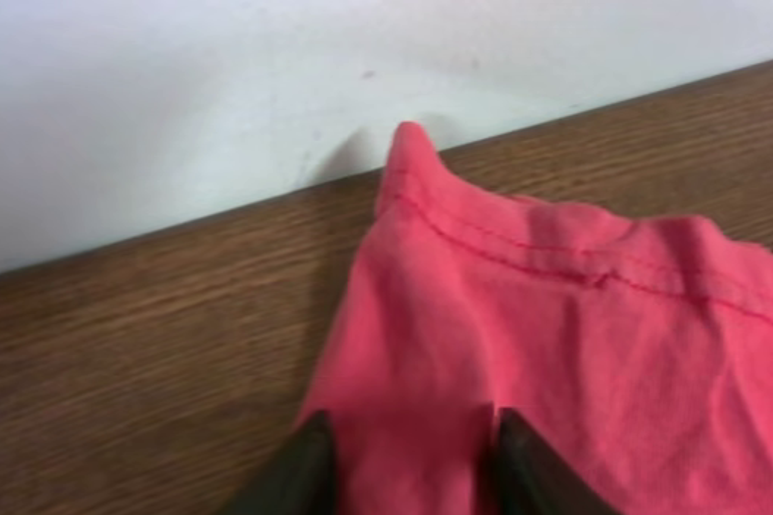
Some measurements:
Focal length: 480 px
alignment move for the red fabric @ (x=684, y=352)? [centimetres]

right by 6.2, then up by 0.6

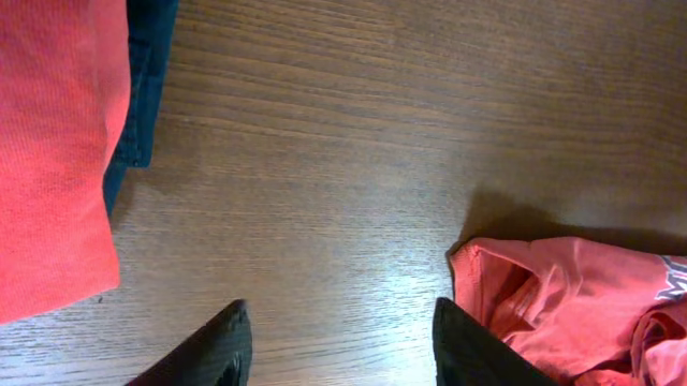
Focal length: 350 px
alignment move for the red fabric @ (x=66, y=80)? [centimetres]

left by 7.0, then up by 5.9

